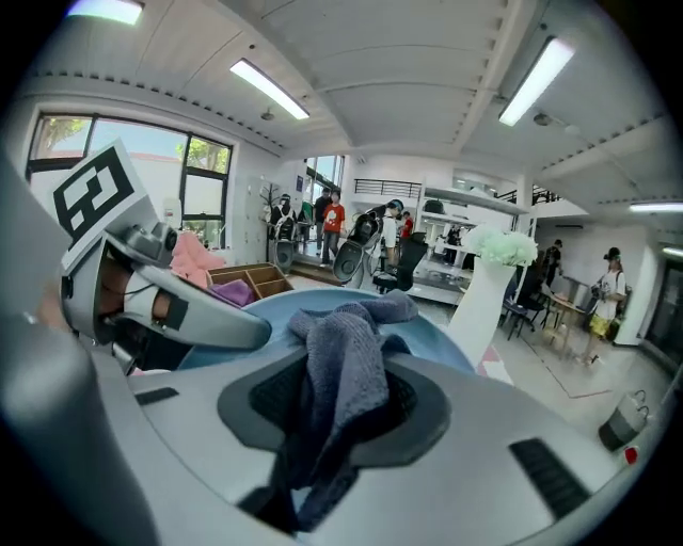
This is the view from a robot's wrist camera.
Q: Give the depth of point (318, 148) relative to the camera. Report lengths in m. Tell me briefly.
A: Somewhere near 3.07 meters.
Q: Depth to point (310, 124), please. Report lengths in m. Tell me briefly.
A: Somewhere near 2.38 meters.
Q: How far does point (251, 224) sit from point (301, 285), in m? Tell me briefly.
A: Approximately 1.52 meters.
